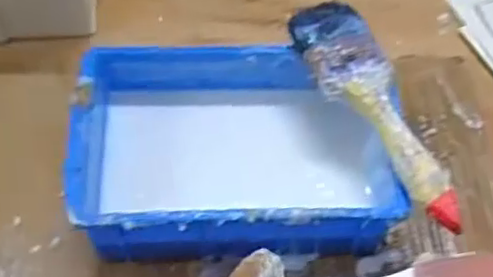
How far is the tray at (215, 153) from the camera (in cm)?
43.1
